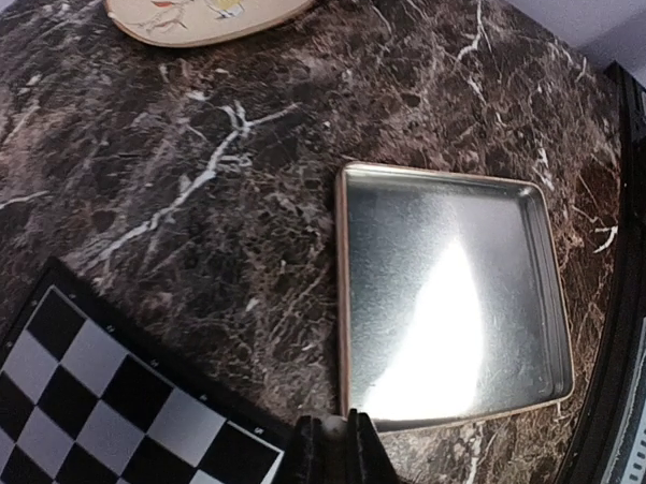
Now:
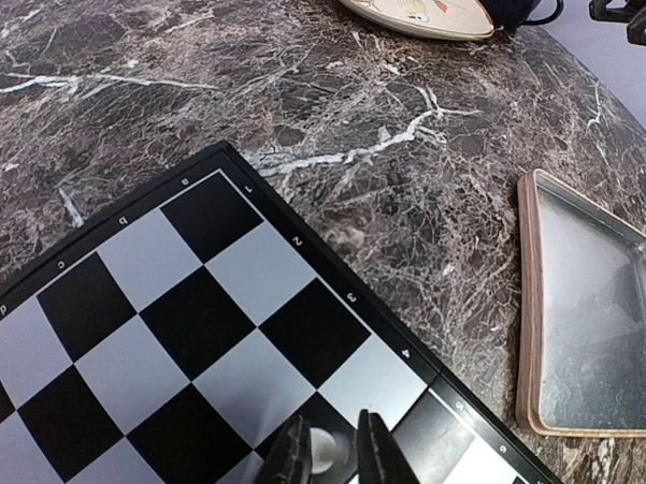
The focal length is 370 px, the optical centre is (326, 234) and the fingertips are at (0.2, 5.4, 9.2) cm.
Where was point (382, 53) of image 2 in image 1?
[187, 79]
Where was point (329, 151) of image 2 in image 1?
[136, 224]
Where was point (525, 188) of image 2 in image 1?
[337, 189]
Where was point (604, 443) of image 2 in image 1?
[469, 425]
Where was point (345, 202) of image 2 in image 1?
[154, 269]
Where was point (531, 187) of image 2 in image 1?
[341, 188]
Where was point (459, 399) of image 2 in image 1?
[258, 425]
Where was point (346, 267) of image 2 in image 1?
[151, 337]
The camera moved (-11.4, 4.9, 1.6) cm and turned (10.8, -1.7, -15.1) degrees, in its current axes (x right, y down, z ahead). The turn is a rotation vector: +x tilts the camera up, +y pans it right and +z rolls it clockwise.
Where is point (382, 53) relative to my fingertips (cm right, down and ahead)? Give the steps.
Match in image 1: (187, 79)
Lens distortion: too large to triangulate
Depth ≈ 26.3 cm
Right of the camera ≈ 4.4 cm
Down from the camera ≈ -14.2 cm
From the fingertips = (right, down, depth) − fingertips = (4.4, -14.2, 26.3) − (0.2, 5.4, 9.2) = (4.2, -19.6, 17.1) cm
Is that point where the fingertips would close? no
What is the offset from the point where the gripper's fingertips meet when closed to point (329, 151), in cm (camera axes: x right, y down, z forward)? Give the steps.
Match in image 1: (136, 224)
Lens distortion: too large to triangulate
Depth ≈ 20.0 cm
Right of the camera = (x − centre x) × depth ÷ focal length = (329 − 326) × 20.0 ÷ 370 = 0.2 cm
Down from the camera = (y − centre y) × depth ÷ focal length = (151 − 234) × 20.0 ÷ 370 = -4.5 cm
From the fingertips = (right, down, depth) − fingertips = (0.2, -4.5, 20.0) − (0.2, 5.4, 9.2) = (0.0, -9.9, 10.8) cm
Is that point where the fingertips would close? no
